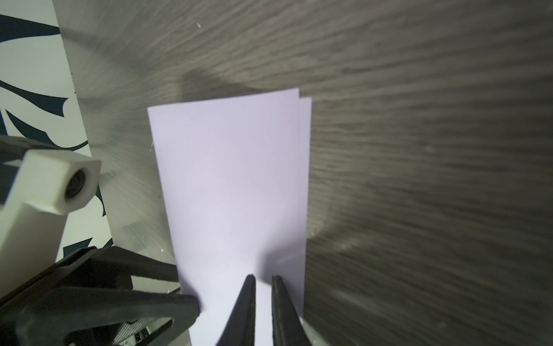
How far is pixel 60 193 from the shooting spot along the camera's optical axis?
0.324 ft

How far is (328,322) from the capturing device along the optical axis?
79mm

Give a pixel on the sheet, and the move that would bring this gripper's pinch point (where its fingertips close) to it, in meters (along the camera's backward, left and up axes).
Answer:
(234, 185), offset (0.003, 0.014, 0.046)

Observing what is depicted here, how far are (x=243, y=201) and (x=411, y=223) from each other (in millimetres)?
62

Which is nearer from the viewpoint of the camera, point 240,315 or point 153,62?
point 240,315

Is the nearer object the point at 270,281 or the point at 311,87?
the point at 311,87

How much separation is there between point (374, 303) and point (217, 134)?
0.282ft

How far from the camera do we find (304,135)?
69 millimetres

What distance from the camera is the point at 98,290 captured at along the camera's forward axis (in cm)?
10.8

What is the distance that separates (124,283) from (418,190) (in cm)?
19.3

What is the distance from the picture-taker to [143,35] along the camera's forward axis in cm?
14.0

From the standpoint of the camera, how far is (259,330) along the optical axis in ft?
0.349

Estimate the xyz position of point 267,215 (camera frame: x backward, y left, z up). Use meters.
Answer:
(-0.085, -0.001, -0.016)

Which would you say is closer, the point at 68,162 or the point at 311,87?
the point at 311,87

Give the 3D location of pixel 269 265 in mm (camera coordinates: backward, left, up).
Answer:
(-90, -2, -39)

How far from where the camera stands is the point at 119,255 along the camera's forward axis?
0.153 meters

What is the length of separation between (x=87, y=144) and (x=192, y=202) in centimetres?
52.7

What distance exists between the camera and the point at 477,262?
0.045m
